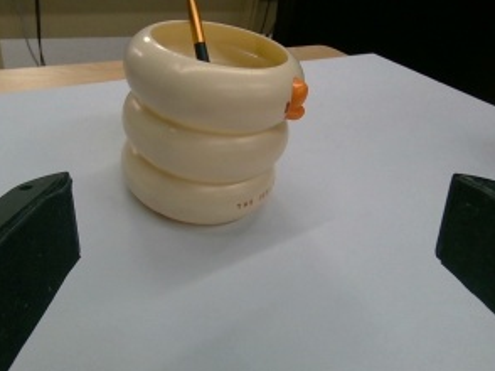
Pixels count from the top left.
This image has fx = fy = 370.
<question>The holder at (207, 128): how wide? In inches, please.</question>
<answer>3.8in wide.</answer>
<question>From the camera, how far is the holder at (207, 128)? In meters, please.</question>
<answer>Close to 0.184m.</answer>
